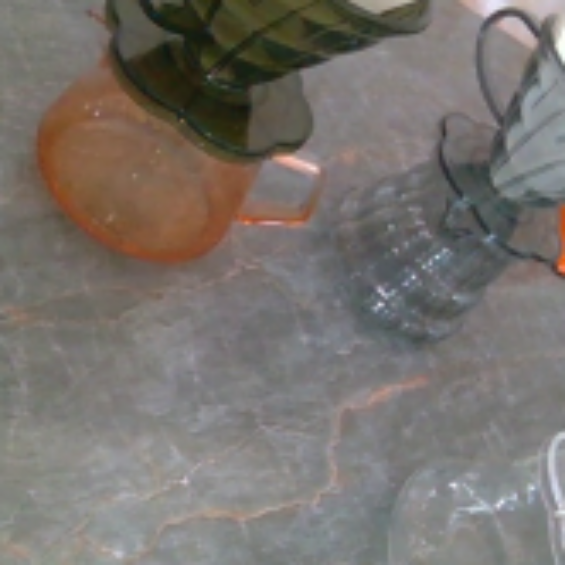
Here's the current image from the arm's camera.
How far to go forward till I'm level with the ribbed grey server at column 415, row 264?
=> around 25.2 cm
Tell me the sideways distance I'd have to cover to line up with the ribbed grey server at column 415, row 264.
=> 6.5 cm right
